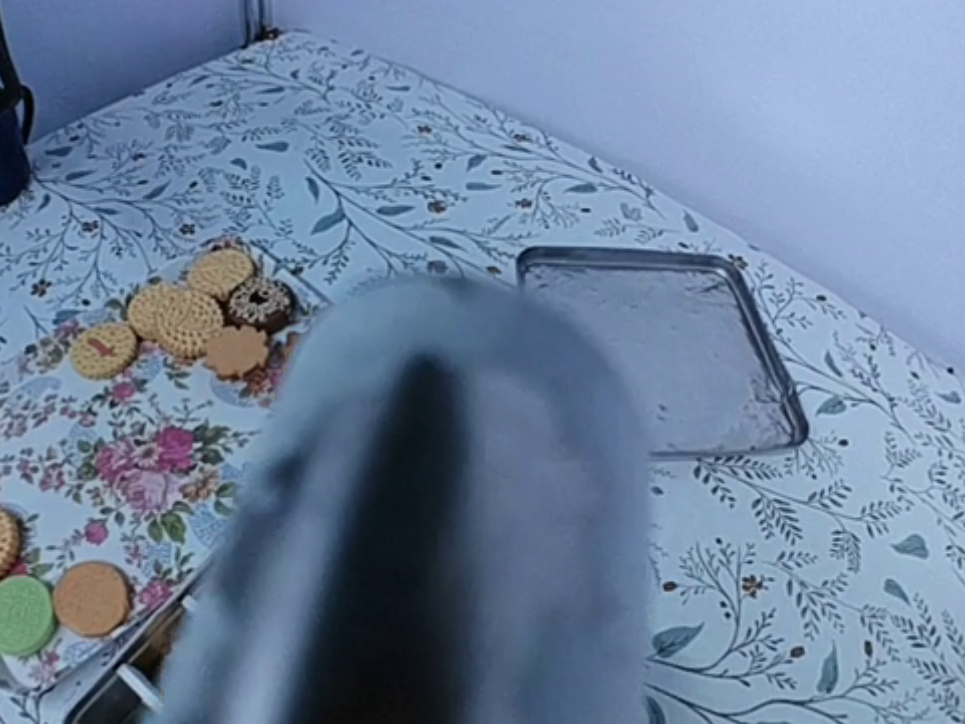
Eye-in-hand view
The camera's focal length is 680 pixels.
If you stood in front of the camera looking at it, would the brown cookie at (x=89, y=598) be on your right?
yes
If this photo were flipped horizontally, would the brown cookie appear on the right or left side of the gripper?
right
